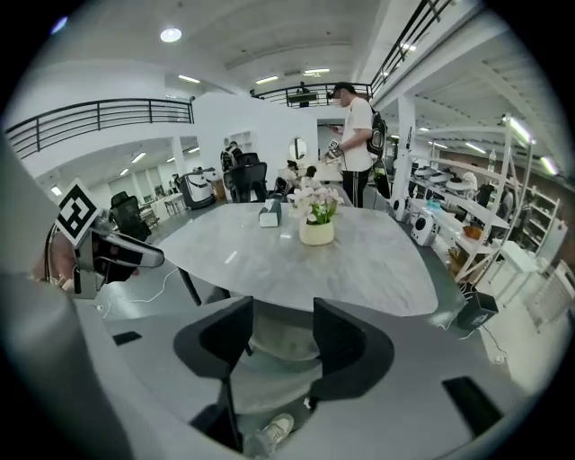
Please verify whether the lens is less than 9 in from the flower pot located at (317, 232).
No

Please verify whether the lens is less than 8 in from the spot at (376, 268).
No

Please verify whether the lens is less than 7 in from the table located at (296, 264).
No

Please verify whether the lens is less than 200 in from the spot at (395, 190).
Yes

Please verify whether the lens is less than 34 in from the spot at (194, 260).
Yes

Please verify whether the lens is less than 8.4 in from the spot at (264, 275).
No

